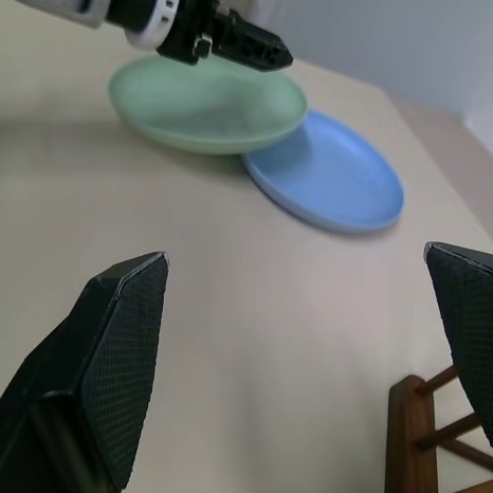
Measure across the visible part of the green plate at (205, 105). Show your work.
Actual size ≈ 18.9 cm
Edges: (114, 105), (307, 105)
Apparent size = 307 − 114 = 193 px
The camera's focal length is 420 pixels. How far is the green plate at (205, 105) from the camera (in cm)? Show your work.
Depth = focal length × actual size / apparent size = 420 × 18.9 / 193 = 41.1 cm
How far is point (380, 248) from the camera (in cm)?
40.3
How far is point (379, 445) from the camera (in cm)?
26.2
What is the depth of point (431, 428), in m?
0.264
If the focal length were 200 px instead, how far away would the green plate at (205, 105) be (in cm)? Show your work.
Depth = focal length × actual size / apparent size = 200 × 18.9 / 193 = 19.6 cm
